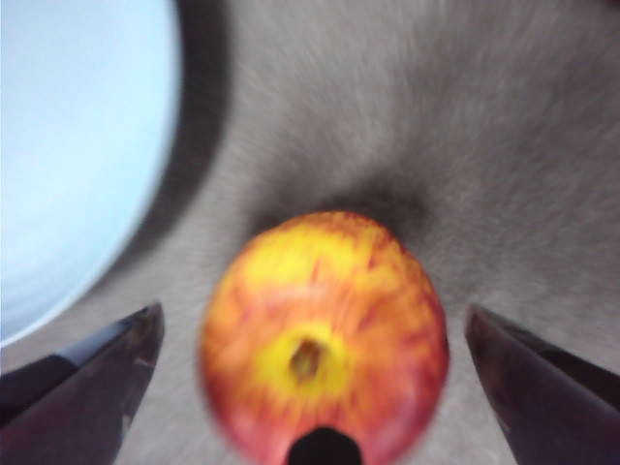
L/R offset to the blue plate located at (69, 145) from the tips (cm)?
It comes to 9.6 cm to the left.

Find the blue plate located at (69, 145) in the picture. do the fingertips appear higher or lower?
The fingertips are lower in the picture.

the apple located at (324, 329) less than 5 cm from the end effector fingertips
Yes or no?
Yes.

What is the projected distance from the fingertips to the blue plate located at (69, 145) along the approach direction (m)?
About 0.055 m along the axis.

